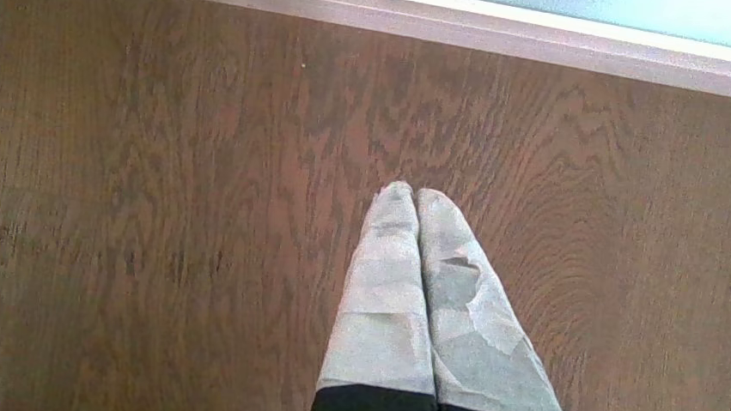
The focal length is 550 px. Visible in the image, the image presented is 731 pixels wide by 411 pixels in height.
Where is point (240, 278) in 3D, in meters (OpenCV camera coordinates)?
(-0.134, 0.078, 0.585)

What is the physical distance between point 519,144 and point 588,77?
10.2 cm

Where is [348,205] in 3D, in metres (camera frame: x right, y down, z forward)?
(-0.018, 0.001, 0.587)

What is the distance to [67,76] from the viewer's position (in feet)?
1.890

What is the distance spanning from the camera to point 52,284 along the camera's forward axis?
57.9 cm

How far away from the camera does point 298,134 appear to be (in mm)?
585

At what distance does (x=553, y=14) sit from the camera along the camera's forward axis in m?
0.501

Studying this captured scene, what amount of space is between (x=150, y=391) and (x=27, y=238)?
0.209 m

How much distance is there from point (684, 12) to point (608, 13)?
0.188 ft

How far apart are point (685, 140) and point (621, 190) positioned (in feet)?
0.285

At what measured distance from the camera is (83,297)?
0.580 m

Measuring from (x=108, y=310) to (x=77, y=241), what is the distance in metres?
0.080

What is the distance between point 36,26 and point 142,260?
0.869 ft

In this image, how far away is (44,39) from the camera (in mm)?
574

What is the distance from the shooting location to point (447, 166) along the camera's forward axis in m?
0.589

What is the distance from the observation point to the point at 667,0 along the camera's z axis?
44.1cm

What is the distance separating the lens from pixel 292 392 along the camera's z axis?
58.6 cm

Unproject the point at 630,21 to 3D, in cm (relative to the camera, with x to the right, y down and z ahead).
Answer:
(23.0, -15.9, 48.8)
